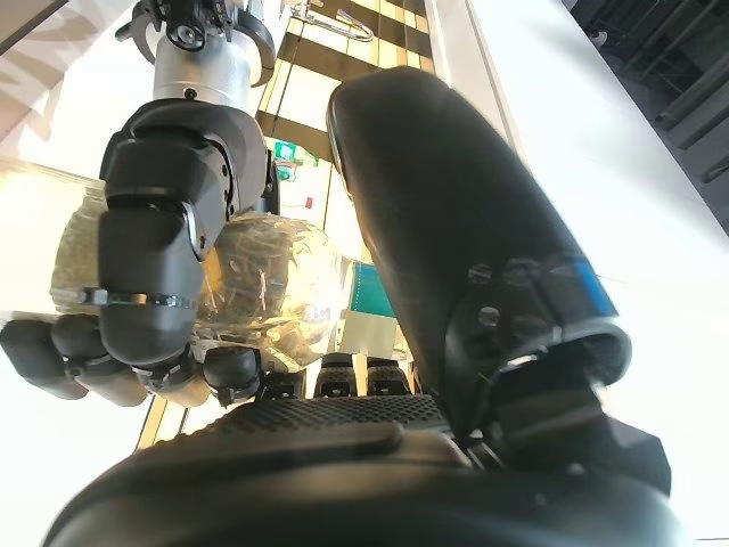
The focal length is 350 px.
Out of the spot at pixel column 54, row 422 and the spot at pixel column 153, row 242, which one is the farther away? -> spot at pixel column 54, row 422
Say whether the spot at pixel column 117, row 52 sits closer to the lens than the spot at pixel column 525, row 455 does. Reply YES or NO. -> NO
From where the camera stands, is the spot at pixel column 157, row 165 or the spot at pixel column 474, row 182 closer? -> spot at pixel column 474, row 182
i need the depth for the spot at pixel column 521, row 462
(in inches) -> 2.0
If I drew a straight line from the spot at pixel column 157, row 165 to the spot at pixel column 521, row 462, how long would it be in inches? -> 4.5
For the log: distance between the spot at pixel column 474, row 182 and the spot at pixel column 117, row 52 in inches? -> 14.4
